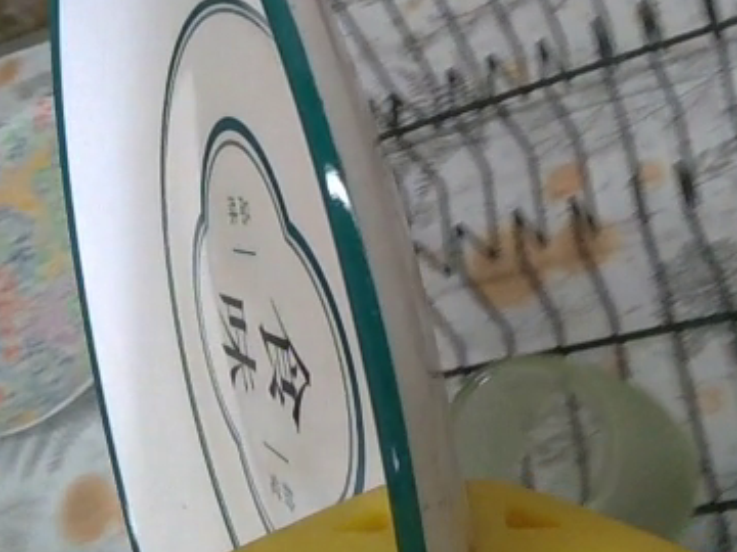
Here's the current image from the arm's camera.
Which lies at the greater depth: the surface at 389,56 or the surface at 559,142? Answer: surface at 389,56
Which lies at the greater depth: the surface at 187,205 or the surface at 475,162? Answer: surface at 475,162
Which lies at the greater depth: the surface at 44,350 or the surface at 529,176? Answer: surface at 44,350
